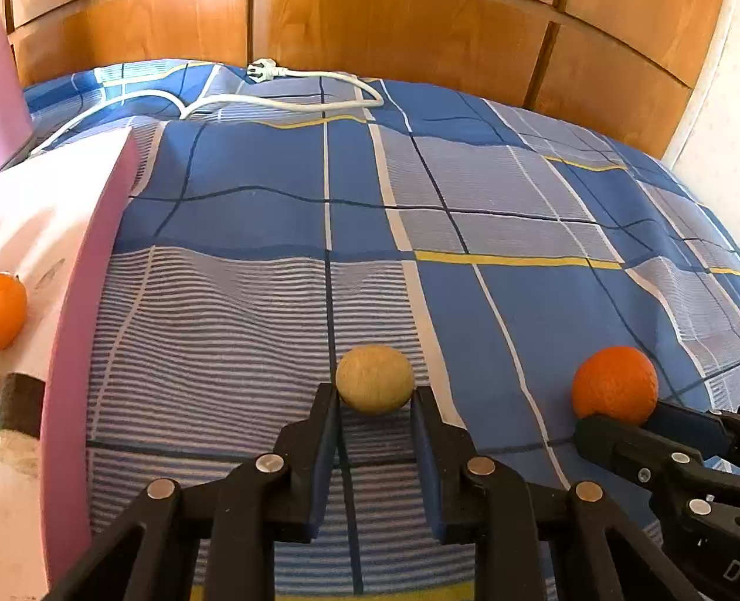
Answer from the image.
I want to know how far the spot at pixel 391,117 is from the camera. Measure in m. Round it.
The depth is 0.29 meters.

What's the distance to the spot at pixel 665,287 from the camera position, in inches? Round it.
Depth: 8 inches.

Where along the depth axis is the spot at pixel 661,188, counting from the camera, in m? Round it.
About 0.35 meters from the camera.

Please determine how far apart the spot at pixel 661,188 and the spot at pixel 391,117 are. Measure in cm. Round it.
Estimated: 38 centimeters.

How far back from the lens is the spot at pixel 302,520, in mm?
Somewhere near 65 millimeters.

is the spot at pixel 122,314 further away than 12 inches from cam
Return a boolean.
false

